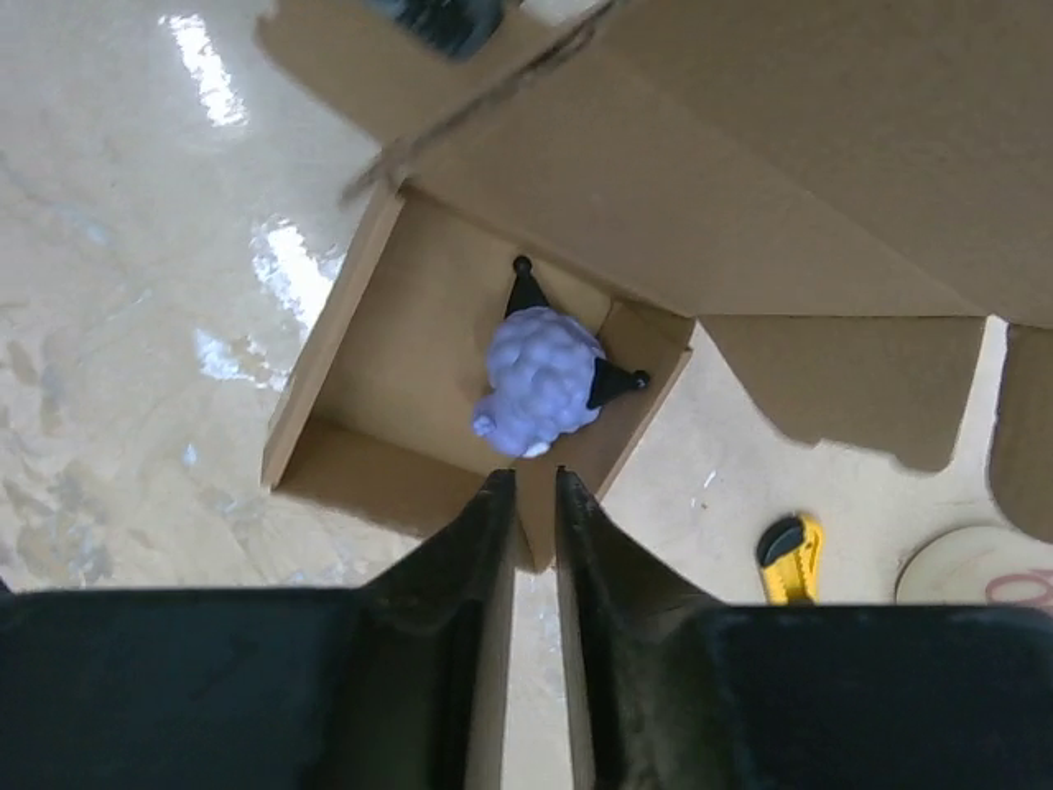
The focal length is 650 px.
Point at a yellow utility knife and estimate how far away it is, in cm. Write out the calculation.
Pixel: (792, 543)
Endpoints: (757, 559), (818, 559)
Span in pixels = 818 - 757 = 61 px
Physical span ~ 3.2 cm
Distance from the camera = focal length * physical span / span in pixels = 650 * 3.2 / 61 = 34.1 cm
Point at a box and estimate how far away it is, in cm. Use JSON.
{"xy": [813, 180], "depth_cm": 10.2}
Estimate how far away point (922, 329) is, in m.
0.146
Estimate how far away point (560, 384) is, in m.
0.234
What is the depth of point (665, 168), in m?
0.120
